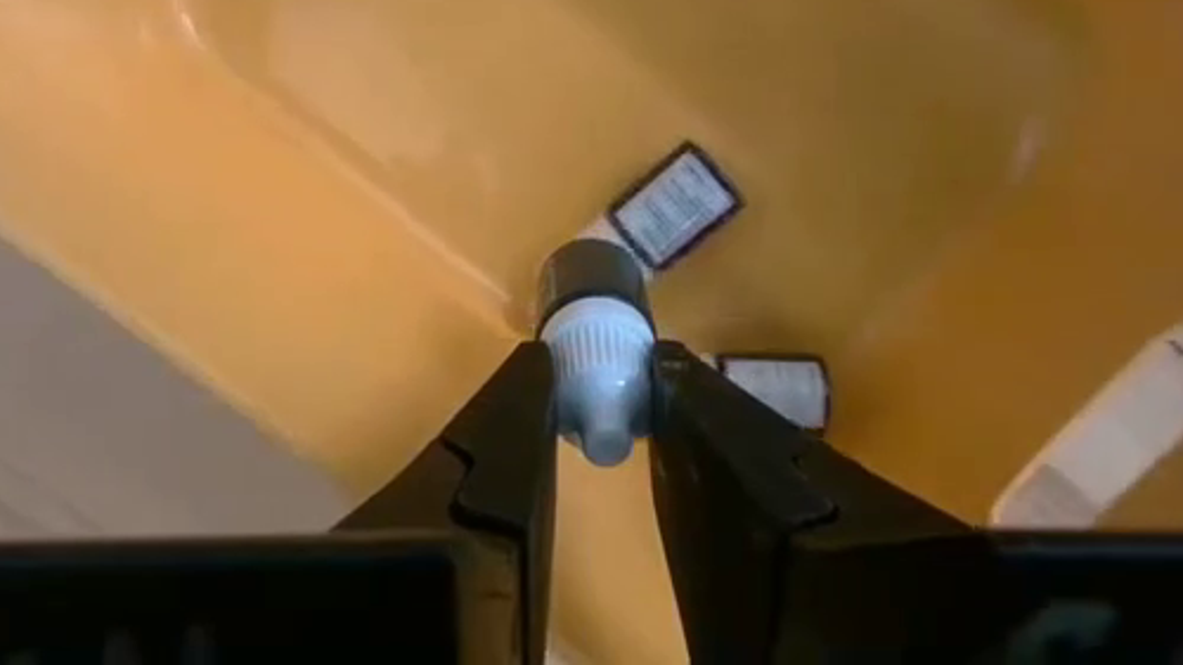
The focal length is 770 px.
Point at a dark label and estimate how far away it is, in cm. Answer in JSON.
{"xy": [675, 204], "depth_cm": 16.6}
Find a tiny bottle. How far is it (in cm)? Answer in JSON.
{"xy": [592, 346], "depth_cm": 10.1}
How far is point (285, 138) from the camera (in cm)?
17.1
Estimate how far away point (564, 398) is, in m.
0.099
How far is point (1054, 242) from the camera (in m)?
0.152
